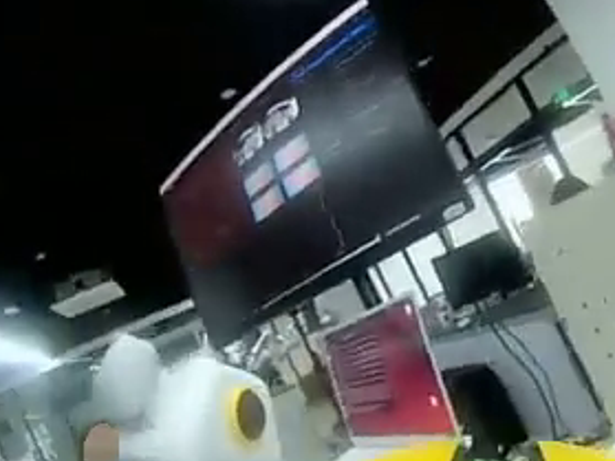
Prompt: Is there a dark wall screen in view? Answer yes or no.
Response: yes

